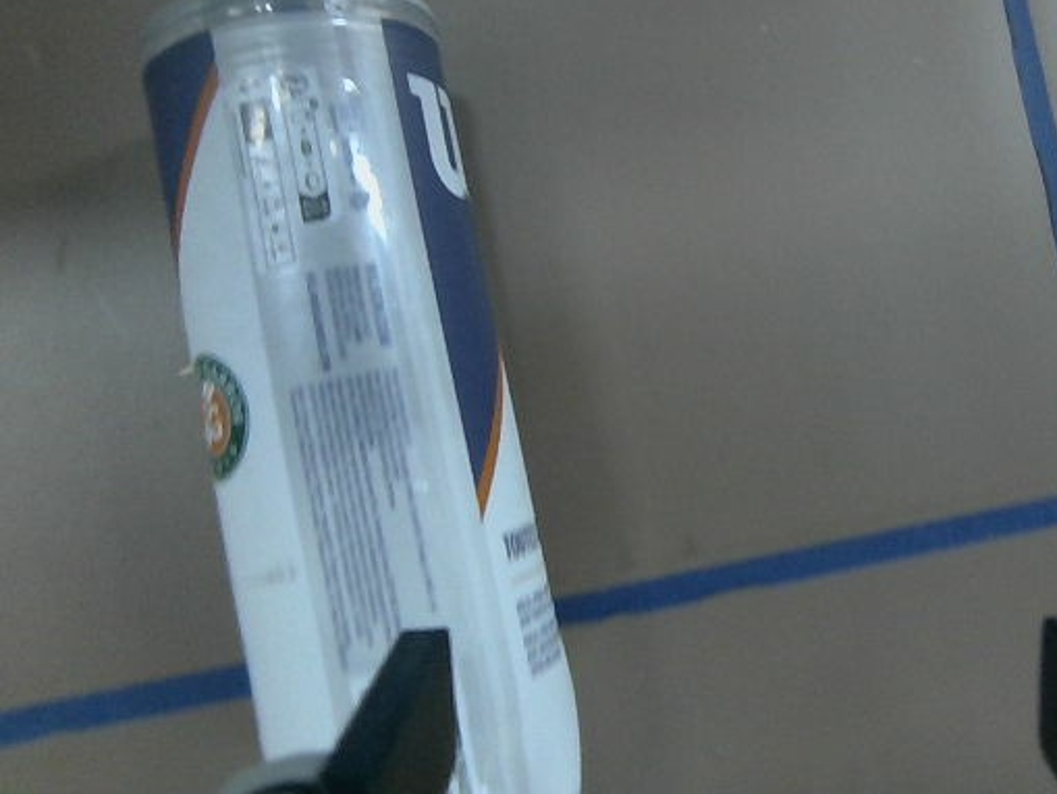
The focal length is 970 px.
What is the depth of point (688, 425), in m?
0.298
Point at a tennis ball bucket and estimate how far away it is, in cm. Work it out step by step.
Location: (356, 460)
Edge pixels: (205, 418), (504, 371)
Size in the image = sqrt((504 - 205)**2 + (418 - 371)**2) = 303 px
Physical size ~ 6.9 cm
Distance = focal length * physical size / size in the image = 970 * 6.9 / 303 = 22.1 cm
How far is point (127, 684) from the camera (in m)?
0.265
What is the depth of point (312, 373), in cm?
21.3
